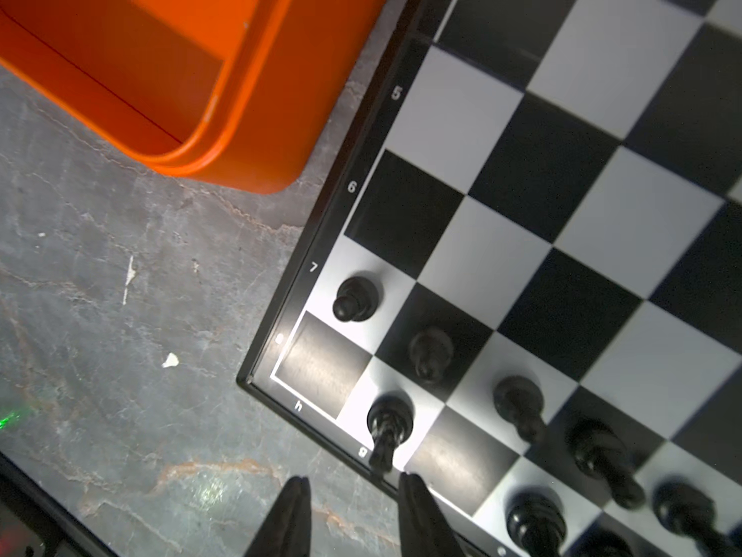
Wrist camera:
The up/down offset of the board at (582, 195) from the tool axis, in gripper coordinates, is 6.7 cm up.
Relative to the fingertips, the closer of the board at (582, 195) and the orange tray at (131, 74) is the board.
